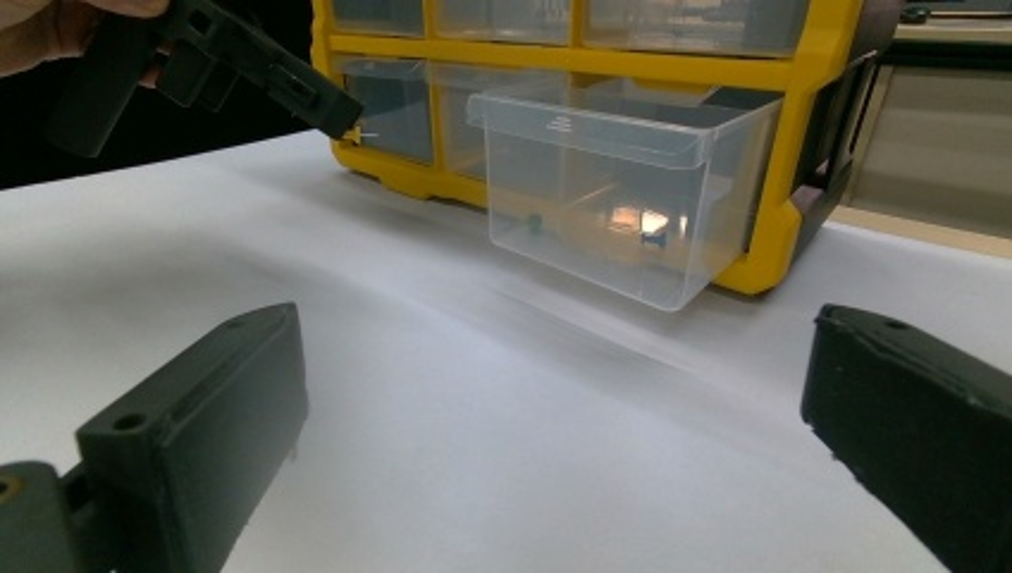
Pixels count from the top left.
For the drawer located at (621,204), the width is 12.7 centimeters.
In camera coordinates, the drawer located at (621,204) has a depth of 22.6 centimeters.
